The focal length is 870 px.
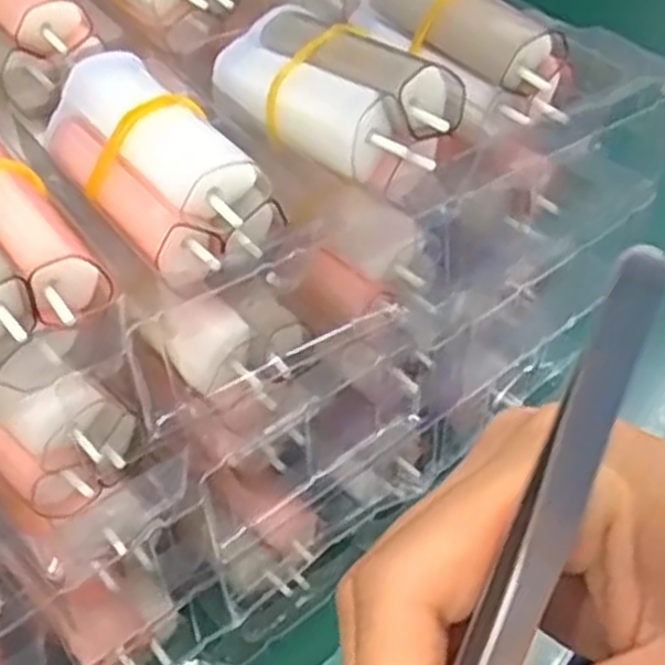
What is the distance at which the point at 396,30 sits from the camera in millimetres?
271

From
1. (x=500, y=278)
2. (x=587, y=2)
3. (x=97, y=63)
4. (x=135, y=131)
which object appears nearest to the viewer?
(x=135, y=131)

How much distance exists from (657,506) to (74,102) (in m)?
0.168

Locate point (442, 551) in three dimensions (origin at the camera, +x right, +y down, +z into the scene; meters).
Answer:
(0.019, 0.038, 0.147)

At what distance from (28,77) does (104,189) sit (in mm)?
70

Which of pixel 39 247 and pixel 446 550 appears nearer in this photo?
pixel 446 550

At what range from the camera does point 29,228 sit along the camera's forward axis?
184 millimetres

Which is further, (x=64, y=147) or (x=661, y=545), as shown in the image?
(x=64, y=147)

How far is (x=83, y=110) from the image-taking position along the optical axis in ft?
0.738

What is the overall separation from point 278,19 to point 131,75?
0.044m

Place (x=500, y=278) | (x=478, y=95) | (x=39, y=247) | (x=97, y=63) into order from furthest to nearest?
(x=500, y=278) > (x=478, y=95) > (x=97, y=63) > (x=39, y=247)

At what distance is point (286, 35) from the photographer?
0.239 m

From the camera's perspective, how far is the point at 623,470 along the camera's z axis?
150mm

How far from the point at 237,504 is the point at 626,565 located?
14.3 centimetres

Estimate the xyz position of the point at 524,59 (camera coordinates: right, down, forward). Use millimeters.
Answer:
(51, -73, 247)

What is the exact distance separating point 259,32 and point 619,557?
0.554 ft

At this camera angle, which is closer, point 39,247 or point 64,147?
point 39,247

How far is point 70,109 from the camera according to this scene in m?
0.225

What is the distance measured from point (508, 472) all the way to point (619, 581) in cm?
2.7

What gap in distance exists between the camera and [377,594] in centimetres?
14.8

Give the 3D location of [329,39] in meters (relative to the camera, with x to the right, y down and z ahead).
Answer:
(-0.001, -0.074, 0.229)

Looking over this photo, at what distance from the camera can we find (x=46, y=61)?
0.844ft

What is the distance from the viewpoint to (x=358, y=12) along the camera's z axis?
10.94 inches
